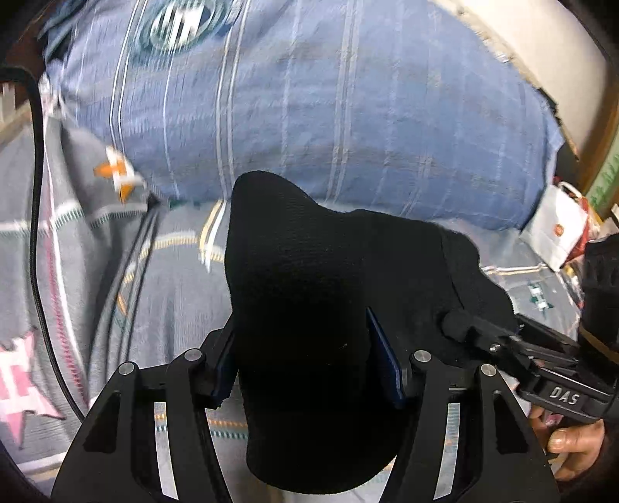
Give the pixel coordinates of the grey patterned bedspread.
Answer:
(166, 293)

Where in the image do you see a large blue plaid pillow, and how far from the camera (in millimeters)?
(309,115), 277 millimeters

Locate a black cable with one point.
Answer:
[34,231]

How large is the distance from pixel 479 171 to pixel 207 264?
1.703 ft

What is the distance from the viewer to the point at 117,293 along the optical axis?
7.03 inches

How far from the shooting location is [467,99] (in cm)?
29.6

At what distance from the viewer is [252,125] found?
26.7 centimetres

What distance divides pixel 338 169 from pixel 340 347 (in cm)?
29.2

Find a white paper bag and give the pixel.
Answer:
(557, 228)

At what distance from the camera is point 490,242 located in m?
0.407

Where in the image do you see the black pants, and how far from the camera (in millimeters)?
[309, 293], 89 millimeters

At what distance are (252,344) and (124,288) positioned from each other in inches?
7.68

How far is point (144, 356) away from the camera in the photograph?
156 millimetres

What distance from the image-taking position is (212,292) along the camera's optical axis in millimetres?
212

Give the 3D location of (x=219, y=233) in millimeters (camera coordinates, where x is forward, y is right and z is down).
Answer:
(271, -104, -23)

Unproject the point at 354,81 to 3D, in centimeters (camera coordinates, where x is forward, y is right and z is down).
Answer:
(26.2, 6.7, -23.8)

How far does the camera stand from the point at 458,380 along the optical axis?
6.0cm

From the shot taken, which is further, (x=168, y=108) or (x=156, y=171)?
(x=156, y=171)

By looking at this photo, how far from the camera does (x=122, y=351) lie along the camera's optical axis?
0.150 meters

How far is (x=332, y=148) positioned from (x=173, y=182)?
22.9 centimetres

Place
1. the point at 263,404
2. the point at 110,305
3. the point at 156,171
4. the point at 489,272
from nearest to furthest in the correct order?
1. the point at 263,404
2. the point at 110,305
3. the point at 156,171
4. the point at 489,272

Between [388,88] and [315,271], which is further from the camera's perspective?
[388,88]
